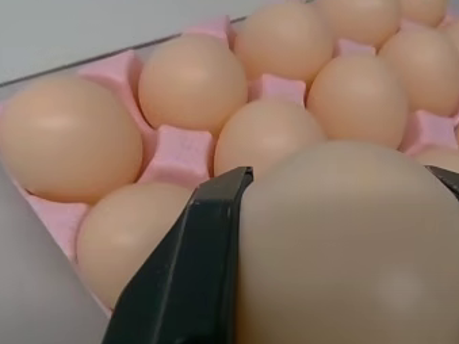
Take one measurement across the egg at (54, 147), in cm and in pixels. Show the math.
True size ≈ 4.0 cm
Edges: (9, 172), (125, 110)
Size in pixels = √((125 − 9)² + (172 − 110)²) = 132 px
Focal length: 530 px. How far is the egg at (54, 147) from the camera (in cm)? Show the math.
Distance from the camera = focal length × true size ÷ size in pixels = 530 × 4.0 ÷ 132 = 16.1 cm
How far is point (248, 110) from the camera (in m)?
0.181
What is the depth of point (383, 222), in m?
0.072
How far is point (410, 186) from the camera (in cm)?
7.7
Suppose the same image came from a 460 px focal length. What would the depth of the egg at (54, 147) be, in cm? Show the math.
Distance from the camera = focal length × true size ÷ size in pixels = 460 × 4.0 ÷ 132 = 13.9 cm
